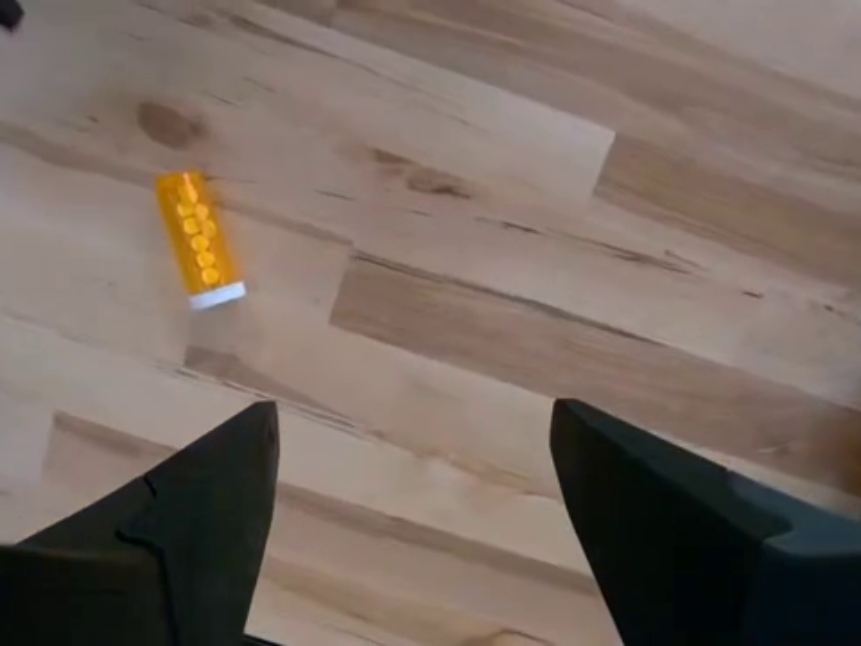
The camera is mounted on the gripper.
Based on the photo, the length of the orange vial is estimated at 6.3 cm.
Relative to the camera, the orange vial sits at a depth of 27.0 cm.
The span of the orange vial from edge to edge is 2.4 cm.
